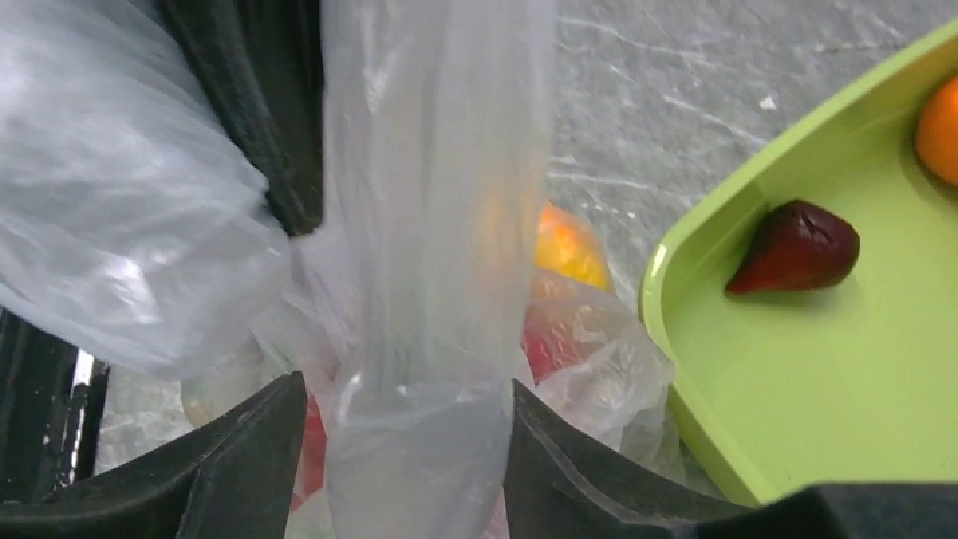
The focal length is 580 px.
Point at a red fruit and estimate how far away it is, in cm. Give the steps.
Location: (800, 258)
Endpoints: (789, 203), (794, 290)
Size in the image = √((794 - 789)² + (290 - 203)²) = 87 px
True size ≈ 4.7 cm
Depth = focal length · true size / size in the image = 580 · 4.7 / 87 = 31.3 cm
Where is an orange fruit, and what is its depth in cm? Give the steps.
Location: (946, 124)
Endpoints: (945, 85), (945, 181)
Size in the image = 181 - 85 = 96 px
True size ≈ 5.5 cm
Depth = focal length · true size / size in the image = 580 · 5.5 / 96 = 33.2 cm
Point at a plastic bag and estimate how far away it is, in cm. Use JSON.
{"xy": [55, 177], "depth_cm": 6.7}
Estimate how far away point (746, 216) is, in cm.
31.0
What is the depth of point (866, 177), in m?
0.360
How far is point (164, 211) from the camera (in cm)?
7.4
